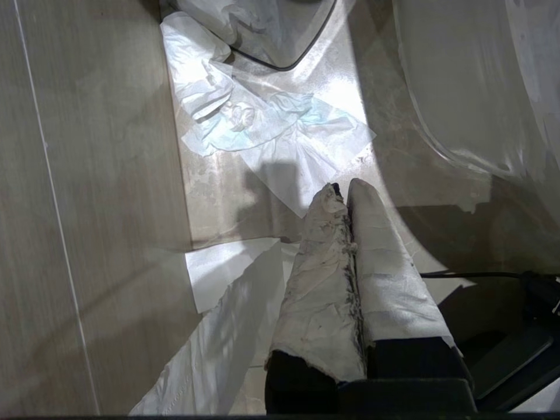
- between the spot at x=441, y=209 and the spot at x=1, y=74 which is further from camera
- the spot at x=441, y=209
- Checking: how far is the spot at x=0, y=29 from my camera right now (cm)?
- about 28.7 cm
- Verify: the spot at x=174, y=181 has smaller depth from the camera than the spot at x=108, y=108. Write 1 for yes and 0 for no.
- 0
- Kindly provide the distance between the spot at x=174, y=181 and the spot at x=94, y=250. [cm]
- about 21.9 cm
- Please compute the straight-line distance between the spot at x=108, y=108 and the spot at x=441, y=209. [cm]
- about 48.8 cm
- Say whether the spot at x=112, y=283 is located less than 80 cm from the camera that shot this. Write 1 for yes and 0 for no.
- 1
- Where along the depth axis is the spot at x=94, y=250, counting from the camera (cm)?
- about 37.5 cm
